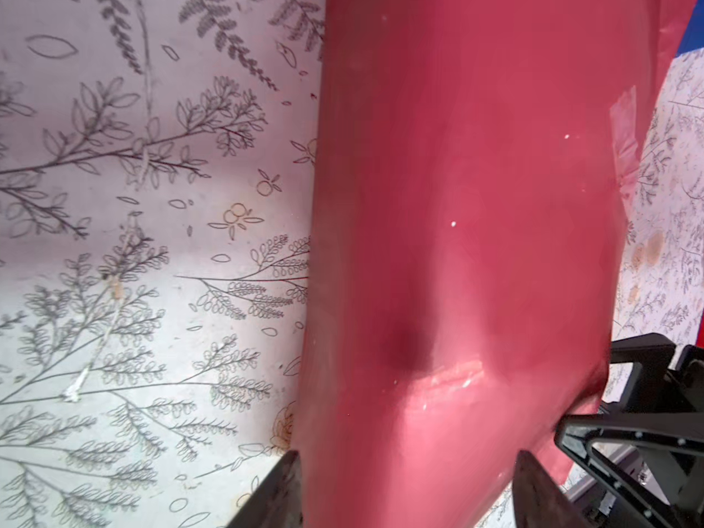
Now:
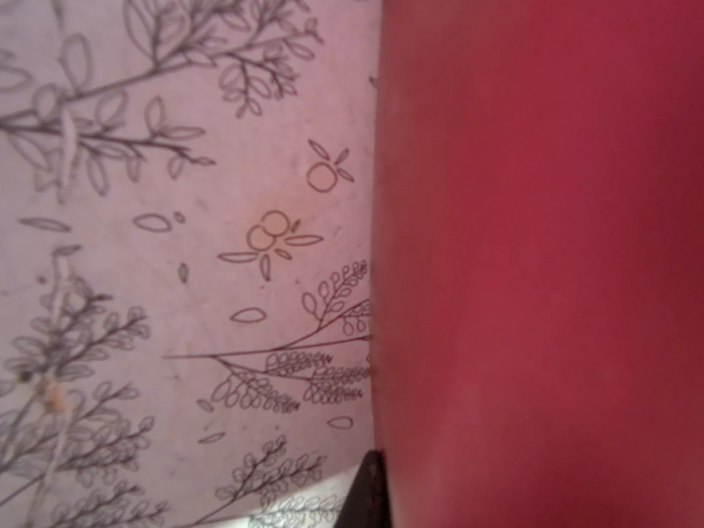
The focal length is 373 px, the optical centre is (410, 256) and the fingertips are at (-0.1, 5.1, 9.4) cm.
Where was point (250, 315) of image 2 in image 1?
[222, 258]
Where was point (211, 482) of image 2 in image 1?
[191, 356]
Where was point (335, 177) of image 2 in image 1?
[271, 188]
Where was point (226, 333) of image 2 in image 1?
[208, 266]
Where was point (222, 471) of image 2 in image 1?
[198, 351]
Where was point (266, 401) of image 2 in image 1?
[227, 310]
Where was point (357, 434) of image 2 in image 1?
[279, 341]
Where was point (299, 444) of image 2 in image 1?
[244, 341]
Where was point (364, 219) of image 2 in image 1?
[286, 211]
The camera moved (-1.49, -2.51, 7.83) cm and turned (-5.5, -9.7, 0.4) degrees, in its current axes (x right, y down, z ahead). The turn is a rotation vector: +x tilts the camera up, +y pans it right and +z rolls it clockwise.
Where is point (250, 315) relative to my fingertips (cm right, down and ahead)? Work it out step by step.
In image 1: (222, 258)
Lens distortion: small
Without the rotation = (222, 258) rotated by (5.5, 9.7, -0.4) degrees = (295, 224)
Shift in y = 224 - 315 = -91 px
Pixels from centre = 224 - 256 = -32 px
Depth = (focal length * move down - pixels from centre * move ahead) / shift = (373 * (-2.51) - (-32) * 7.83) / (-91) = (-936.23 - (-250.56)) / (-91) = -685.67 / (-91) = 7.5 cm
Right of the camera = (x - centre x) * depth / focal length = (250 - 410) * 7.5 / 373 = -3.2 cm
Down from the camera = (y - centre y) * depth / focal length = (315 - 256) * 7.5 / 373 = 1.2 cm
From the fingertips = (right, down, depth) - fingertips = (-3.2, 1.2, 7.5) - (-0.1, 5.1, 9.4) = (-3.1, -3.9, -1.9) cm
Is that point where the fingertips would close? no
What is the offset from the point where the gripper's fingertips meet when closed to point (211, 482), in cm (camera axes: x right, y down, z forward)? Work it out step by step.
In image 1: (191, 356)
Lens distortion: small
Without the rotation = (191, 356) rotated by (5.5, 9.7, -0.4) degrees = (273, 313)
Shift in y = 313 - 482 = -169 px
Pixels from centre = 313 - 256 = 57 px
Depth = (focal length * move down - pixels from centre * move ahead) / shift = (373 * (-2.51) - 57 * 7.83) / (-169) = (-936.23 - 446.31) / (-169) = -1382.54 / (-169) = 8.2 cm
Right of the camera ≈ -4.3 cm
Down from the camera ≈ 4.6 cm
From the fingertips = (right, down, depth) - fingertips = (-4.3, 4.6, 8.2) - (-0.1, 5.1, 9.4) = (-4.2, -0.5, -1.2) cm
Is that point where the fingertips would close? maybe
